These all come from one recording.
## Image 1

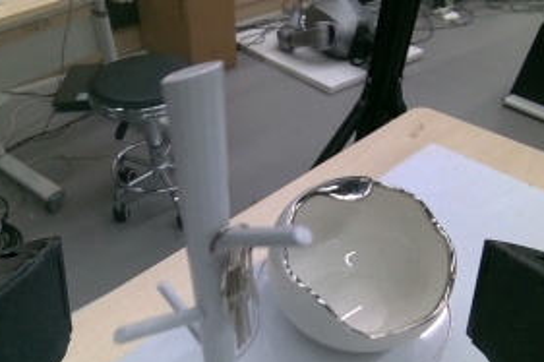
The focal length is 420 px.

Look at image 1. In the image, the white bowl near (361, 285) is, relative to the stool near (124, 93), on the right.
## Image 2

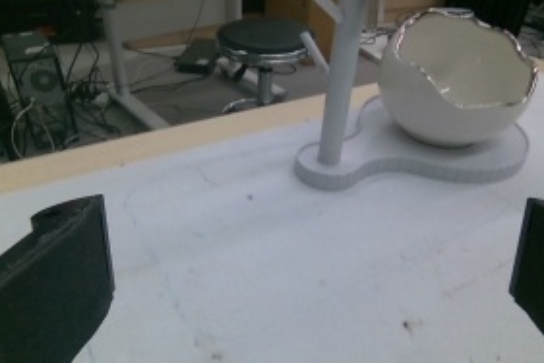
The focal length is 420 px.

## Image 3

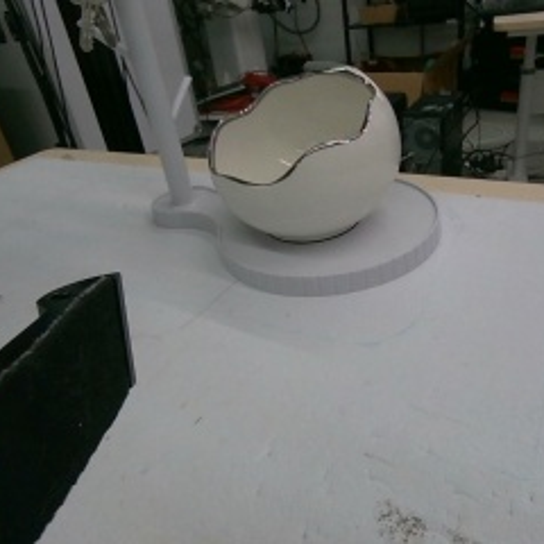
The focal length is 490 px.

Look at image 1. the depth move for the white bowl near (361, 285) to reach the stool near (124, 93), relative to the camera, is farther
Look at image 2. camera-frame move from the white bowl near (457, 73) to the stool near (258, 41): 22.4 cm to the left, 32.3 cm up and 82.7 cm forward
